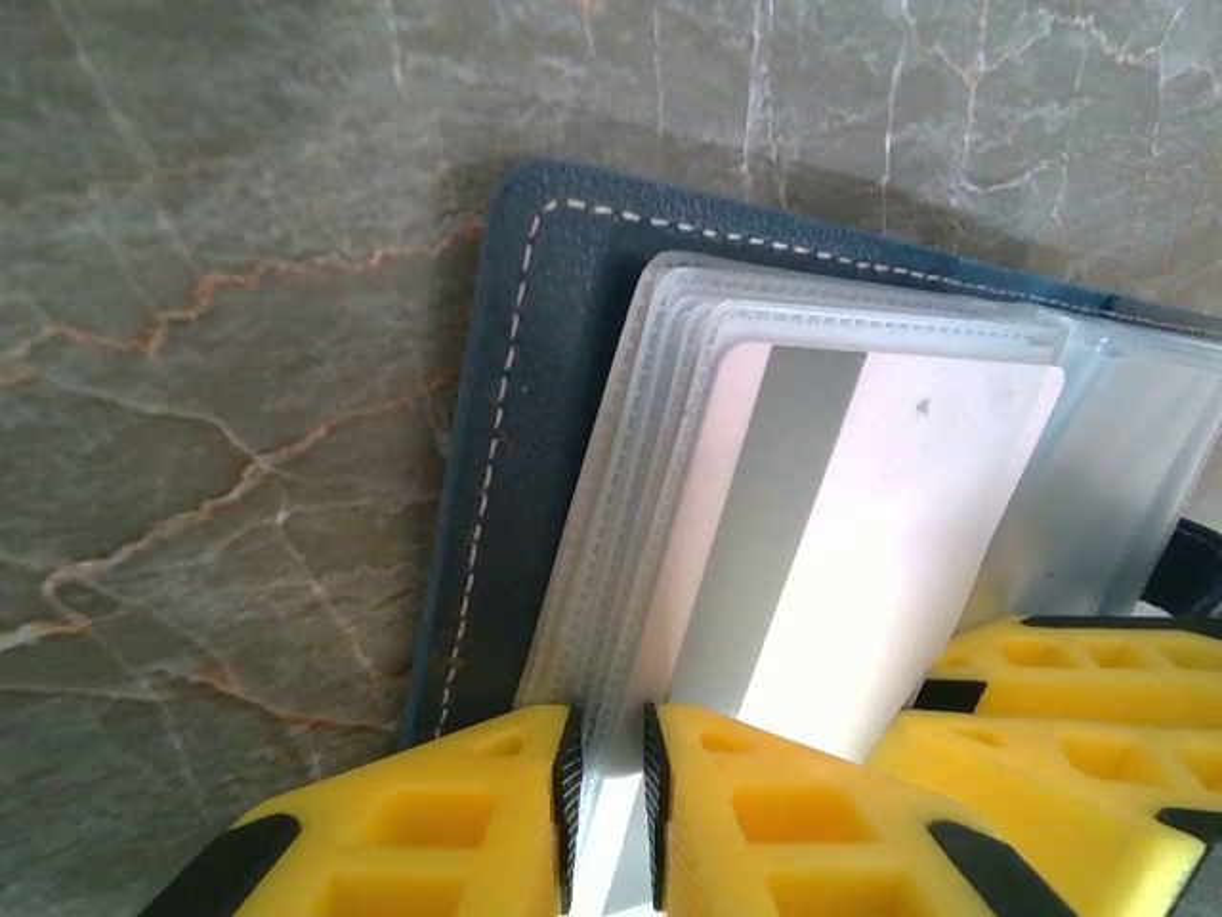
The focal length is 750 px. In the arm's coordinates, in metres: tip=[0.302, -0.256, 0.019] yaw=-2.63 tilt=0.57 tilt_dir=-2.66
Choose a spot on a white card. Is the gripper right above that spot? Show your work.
White card: at (879, 516)
Going straight down, the gripper lands at: (611, 738)
Offset right in the picture ≈ 0.037 m
Offset up in the picture ≈ 0.023 m
Picture right, in the arm's axes = (cos(yaw), sin(yaw)) = (cos(-2.63), sin(-2.63)) = (-0.872, -0.490)
Picture up, in the arm's axes = (-sin(yaw), cos(yaw)) = (0.490, -0.872)
Move = offset right × picture right + offset up × picture up = 0.037 × (-0.872, -0.490) + 0.023 × (0.490, -0.872) = (-0.021, -0.038) m
Goal = tip + move = (0.302, -0.256) + (-0.021, -0.038) = (0.281, -0.294) m
Length of the move = √((-0.021)² + (-0.038)²) = 0.043 m
Lined up (within 0.02 m)? 0.043 ≥ 0.02, so no
